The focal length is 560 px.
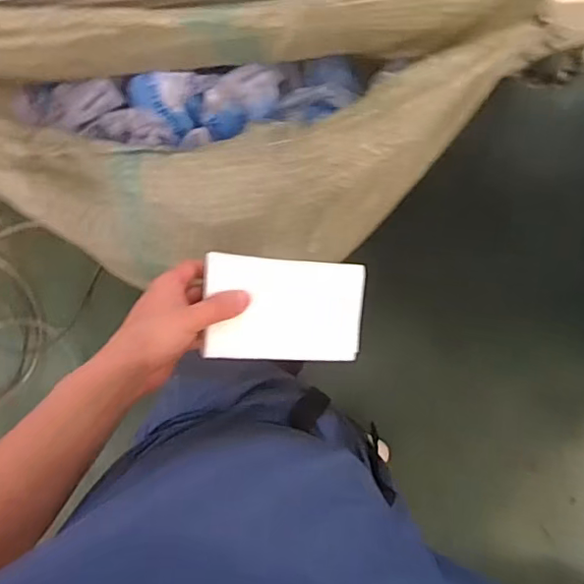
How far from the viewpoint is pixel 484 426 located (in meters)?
1.531

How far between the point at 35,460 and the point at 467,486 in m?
1.369

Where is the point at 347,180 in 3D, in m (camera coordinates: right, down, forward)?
(0.068, -0.137, 0.697)

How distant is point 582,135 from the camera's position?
4.593 feet

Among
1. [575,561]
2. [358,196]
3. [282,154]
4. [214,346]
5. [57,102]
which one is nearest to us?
[214,346]

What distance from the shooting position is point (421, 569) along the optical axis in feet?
1.416

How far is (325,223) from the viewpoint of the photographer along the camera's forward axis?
0.766 m

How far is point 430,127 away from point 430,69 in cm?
7.4

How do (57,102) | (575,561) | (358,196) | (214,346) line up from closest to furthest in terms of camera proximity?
(214,346) < (358,196) < (57,102) < (575,561)

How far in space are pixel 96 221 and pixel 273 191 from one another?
248 mm

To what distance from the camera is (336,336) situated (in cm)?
50.5

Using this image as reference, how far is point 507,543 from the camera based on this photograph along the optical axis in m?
1.435

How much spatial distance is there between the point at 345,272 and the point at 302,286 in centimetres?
4.0

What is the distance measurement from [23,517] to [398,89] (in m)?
0.549

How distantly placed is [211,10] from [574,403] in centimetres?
129.2

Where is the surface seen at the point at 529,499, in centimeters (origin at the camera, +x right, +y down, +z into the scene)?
(60.9, 53.5, 143.5)

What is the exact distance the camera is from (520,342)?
1.505 m

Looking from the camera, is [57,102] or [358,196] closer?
[358,196]

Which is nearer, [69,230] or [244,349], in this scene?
[244,349]

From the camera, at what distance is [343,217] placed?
0.772 m

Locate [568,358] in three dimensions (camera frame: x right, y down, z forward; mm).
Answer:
(700, 169, 1431)

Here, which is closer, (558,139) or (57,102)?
(57,102)

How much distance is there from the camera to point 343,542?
39.7 centimetres
